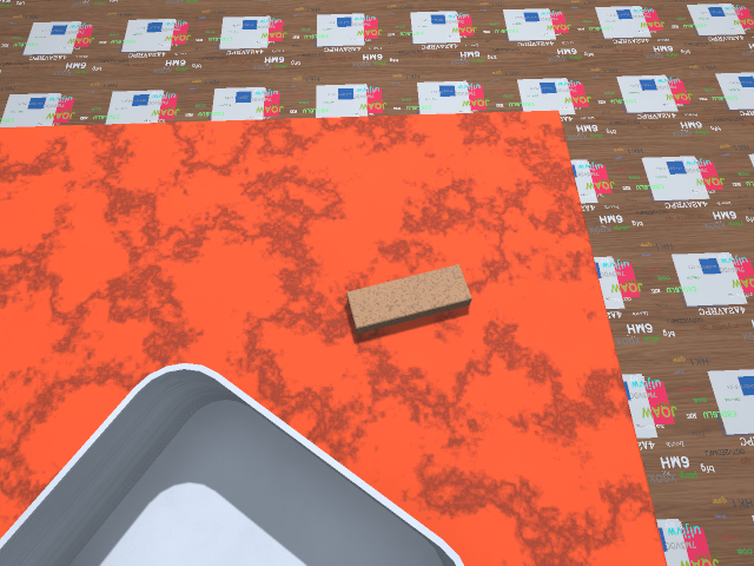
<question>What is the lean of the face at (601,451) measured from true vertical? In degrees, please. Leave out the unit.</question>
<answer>90</answer>
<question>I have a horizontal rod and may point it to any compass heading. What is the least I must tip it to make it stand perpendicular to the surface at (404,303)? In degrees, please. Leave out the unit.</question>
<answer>90</answer>
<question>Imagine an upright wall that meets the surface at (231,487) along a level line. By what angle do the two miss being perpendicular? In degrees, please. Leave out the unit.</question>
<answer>0</answer>
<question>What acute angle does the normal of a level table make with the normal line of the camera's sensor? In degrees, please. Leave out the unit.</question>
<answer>24</answer>
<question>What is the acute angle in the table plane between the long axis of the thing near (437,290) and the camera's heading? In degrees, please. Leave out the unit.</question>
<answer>75</answer>
